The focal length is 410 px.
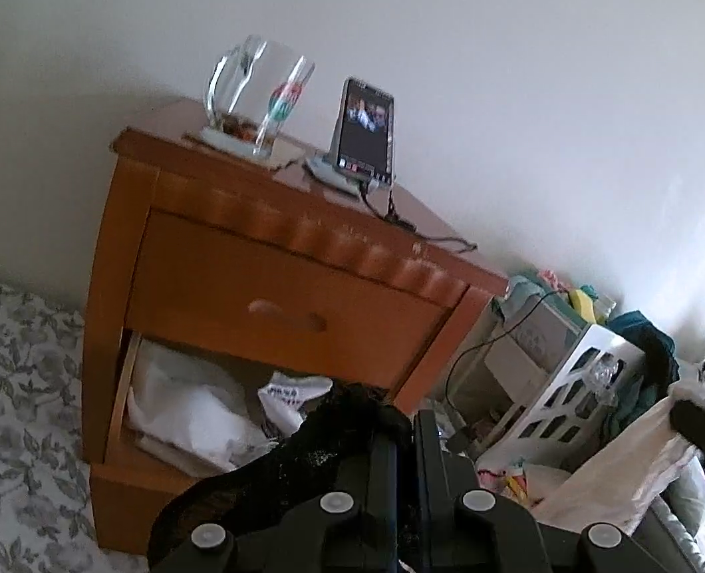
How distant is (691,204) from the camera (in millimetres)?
1043

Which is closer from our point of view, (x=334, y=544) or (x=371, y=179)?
(x=334, y=544)

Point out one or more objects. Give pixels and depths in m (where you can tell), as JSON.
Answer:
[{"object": "wooden nightstand", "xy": [294, 286], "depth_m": 0.451}, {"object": "black lace garment", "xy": [294, 472]}, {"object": "white cloth", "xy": [620, 472]}]

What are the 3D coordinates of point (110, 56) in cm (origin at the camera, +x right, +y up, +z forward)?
(-44.6, 41.6, 55.5)

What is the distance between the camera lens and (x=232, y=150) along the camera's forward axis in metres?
0.375

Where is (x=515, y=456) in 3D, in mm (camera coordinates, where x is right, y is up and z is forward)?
(421, -444, 945)

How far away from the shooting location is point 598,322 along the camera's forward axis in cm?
90.8

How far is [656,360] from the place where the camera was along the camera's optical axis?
89.8cm

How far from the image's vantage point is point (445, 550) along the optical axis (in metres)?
0.061

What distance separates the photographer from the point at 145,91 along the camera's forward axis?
0.609 metres

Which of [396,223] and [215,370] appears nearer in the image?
[396,223]

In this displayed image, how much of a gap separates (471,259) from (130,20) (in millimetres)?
706

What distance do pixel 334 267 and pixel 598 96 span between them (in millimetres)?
842

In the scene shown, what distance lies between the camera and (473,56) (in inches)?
28.02

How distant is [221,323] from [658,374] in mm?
1102

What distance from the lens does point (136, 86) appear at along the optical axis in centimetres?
59.9

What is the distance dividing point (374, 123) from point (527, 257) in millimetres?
674

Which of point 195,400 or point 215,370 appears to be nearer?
point 195,400
